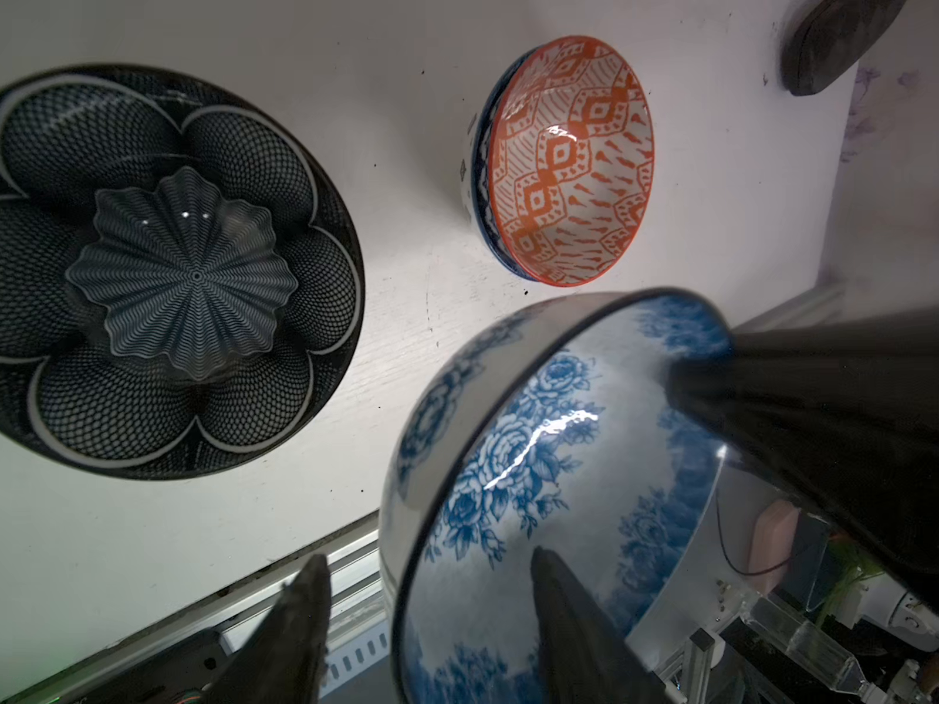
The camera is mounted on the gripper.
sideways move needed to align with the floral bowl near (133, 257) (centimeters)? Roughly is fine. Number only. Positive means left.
11
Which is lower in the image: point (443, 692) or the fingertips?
point (443, 692)
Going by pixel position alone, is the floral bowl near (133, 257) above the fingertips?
yes
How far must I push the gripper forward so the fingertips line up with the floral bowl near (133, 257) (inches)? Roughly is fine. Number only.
3
